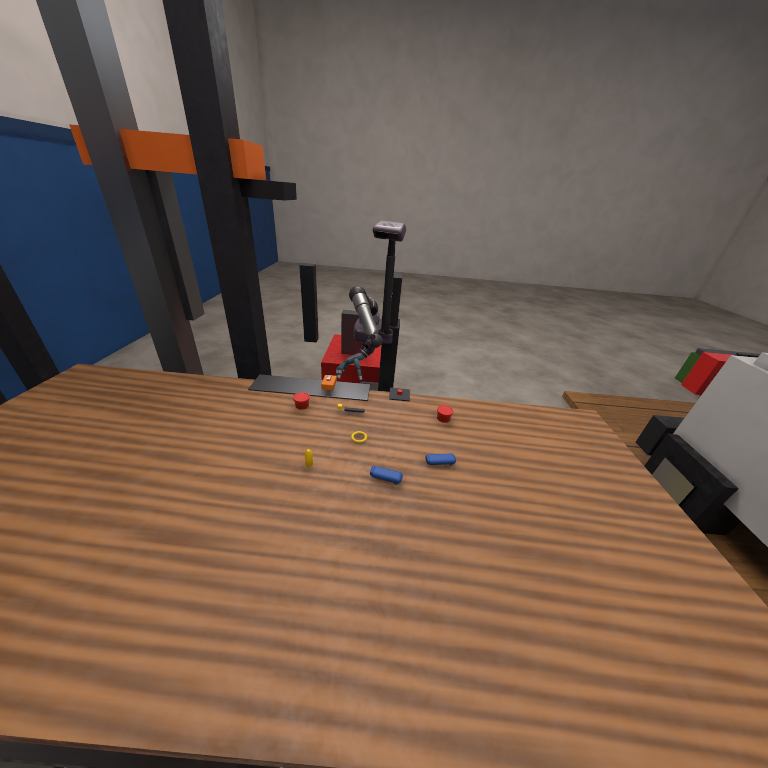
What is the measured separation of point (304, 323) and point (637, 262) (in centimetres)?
860.3

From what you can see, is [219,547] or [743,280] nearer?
[219,547]

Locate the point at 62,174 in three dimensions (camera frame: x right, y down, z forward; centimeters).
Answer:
(-278.0, -181.2, 269.7)

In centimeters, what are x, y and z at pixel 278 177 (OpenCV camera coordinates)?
(-232.5, -455.1, 687.3)

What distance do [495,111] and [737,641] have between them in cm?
812.7

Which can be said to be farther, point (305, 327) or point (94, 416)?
point (305, 327)

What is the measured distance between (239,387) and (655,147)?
913.4 cm

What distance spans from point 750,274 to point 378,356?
880.9 cm

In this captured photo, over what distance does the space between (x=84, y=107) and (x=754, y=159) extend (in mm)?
10601

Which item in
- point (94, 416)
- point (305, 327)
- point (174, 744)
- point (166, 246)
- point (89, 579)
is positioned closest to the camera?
point (174, 744)

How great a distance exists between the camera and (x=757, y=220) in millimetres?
6538

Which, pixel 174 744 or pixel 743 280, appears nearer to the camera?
pixel 174 744

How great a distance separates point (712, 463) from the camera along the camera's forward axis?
1831mm

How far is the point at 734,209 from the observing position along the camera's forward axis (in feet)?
22.13

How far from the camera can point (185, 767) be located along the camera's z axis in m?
0.94

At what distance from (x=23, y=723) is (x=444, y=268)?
8.21 metres

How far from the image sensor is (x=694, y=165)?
638.9 centimetres

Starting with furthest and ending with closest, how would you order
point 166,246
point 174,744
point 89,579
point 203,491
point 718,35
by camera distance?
point 718,35
point 166,246
point 203,491
point 89,579
point 174,744

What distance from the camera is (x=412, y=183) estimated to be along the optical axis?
22.318 feet

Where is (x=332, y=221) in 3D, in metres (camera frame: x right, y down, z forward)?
(-1.201, -3.790, 7.273)

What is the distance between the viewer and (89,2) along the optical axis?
49.06 inches

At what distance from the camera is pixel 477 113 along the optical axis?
6.14 m

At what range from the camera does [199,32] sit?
1.23 meters
